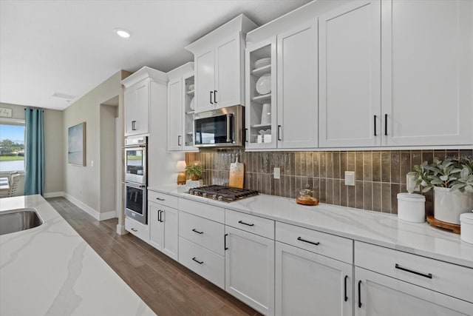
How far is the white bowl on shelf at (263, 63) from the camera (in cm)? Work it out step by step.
Endpoints: (254, 65), (270, 60)
Physical span ~ 16.5 cm
Span in the image = sqrt((270 - 254)**2 + (65 - 60)**2) = 17 px
Focal length ~ 220 px
Distance from the camera = focal length * physical span / span in the image = 220 * 16.5 / 17 = 213.5 cm
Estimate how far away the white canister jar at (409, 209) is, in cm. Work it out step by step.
Endpoints: (411, 193), (411, 222)
Physical span ~ 19.1 cm
Span in the image = 222 - 193 = 29 px
Distance from the camera = focal length * physical span / span in the image = 220 * 19.1 / 29 = 144.9 cm
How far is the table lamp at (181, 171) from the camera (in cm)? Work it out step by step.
Endpoints: (181, 160), (181, 184)
Physical span ~ 37.1 cm
Span in the image = 184 - 160 = 24 px
Distance from the camera = focal length * physical span / span in the image = 220 * 37.1 / 24 = 340.1 cm
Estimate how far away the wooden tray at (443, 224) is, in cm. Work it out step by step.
Endpoints: (426, 219), (460, 230)
Physical span ~ 20.6 cm
Span in the image = sqrt((460 - 426)**2 + (230 - 219)**2) = 36 px
Distance from the camera = focal length * physical span / span in the image = 220 * 20.6 / 36 = 125.9 cm
